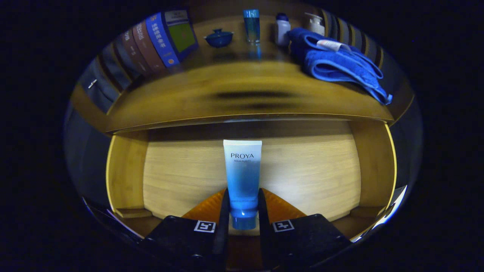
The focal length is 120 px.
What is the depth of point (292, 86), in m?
0.12
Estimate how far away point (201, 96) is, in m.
0.12
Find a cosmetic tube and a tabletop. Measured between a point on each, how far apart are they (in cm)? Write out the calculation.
Cosmetic tube: at (242, 177), depth ≈ 11.3 cm
Tabletop: at (211, 98), depth ≈ 12.0 cm
Offset across the image ≈ 9.7 cm
Depth offset = 12.0 − 11.3 = 0.7 cm
Total distance = √(offset across the image² + depth offset²) = √(9.7² + 0.7²) = 9.7 cm
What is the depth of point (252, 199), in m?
0.12
